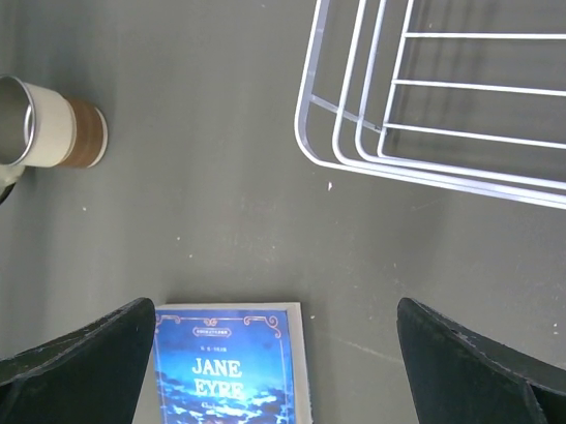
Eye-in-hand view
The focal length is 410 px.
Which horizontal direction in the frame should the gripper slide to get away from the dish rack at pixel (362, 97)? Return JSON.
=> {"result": "left"}
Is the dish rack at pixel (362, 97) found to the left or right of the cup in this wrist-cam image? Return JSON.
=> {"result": "right"}
